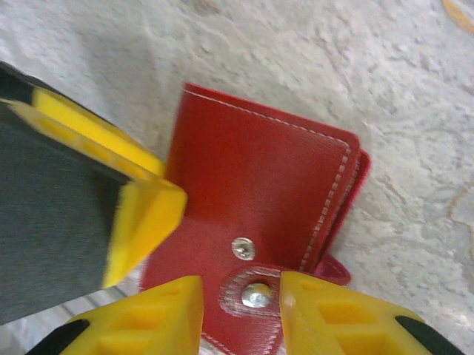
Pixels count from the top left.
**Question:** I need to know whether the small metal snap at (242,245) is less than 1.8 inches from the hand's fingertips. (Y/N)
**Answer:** Y.

